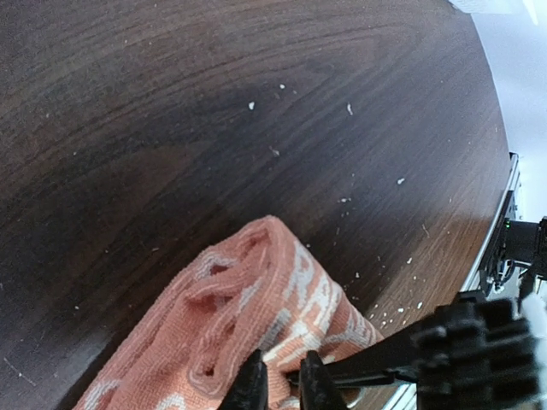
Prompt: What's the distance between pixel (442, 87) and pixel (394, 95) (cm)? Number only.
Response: 9.6

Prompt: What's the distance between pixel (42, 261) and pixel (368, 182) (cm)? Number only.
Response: 17.8

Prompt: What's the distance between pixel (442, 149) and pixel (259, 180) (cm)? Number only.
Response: 19.4

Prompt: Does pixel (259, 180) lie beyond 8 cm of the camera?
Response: Yes.

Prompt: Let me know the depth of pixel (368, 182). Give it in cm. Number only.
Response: 17.6

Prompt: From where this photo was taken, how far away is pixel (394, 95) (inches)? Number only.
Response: 7.4

